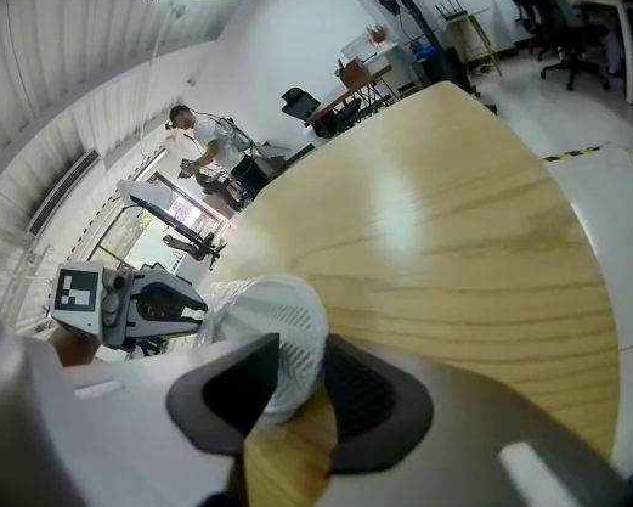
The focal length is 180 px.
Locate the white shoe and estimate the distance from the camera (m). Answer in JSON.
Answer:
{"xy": [277, 322], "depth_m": 0.119}

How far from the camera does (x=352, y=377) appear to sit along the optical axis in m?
0.076

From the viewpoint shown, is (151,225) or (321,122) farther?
(151,225)

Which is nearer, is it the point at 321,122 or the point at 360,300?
the point at 360,300

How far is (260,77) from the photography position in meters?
2.295

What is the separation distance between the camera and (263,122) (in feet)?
9.997

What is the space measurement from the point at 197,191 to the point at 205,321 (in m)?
5.591

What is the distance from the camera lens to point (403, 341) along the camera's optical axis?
99mm

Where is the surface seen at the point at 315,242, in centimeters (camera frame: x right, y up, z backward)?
(-0.1, 1.3, -21.9)

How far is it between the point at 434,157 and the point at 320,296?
0.182 metres

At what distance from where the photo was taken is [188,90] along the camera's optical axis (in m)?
2.525

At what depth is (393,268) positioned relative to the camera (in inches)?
5.24

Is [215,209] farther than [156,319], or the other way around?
[215,209]

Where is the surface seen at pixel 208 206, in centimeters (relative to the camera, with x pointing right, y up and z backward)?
(-310.8, 135.5, -465.8)

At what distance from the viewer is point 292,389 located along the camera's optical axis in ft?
0.321

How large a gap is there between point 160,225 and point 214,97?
3333 millimetres

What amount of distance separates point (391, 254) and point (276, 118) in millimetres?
3897

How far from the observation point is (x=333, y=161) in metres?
0.324
